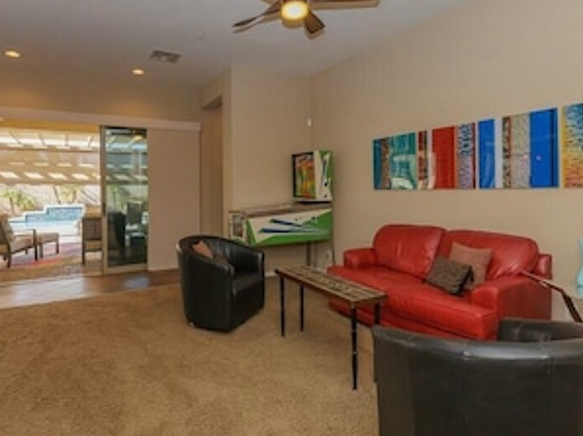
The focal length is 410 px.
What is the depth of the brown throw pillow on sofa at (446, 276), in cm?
325.8
